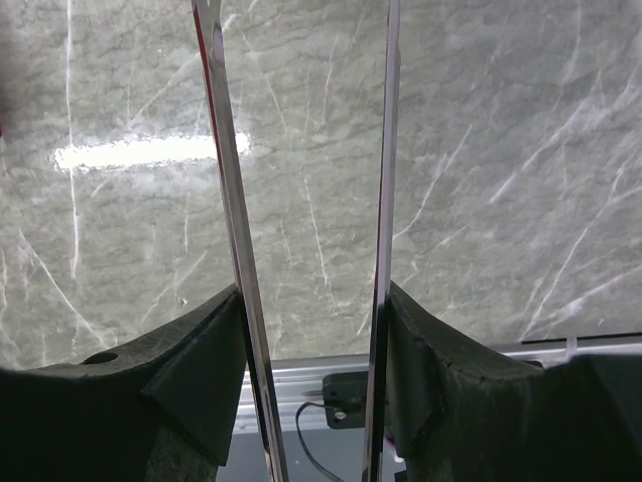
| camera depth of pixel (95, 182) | 26.2cm |
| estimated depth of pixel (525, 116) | 23.8cm |
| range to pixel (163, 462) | 7.4cm |
